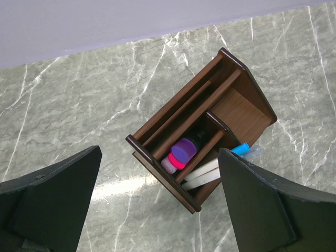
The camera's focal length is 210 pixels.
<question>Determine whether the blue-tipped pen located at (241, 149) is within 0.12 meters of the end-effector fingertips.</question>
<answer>no</answer>
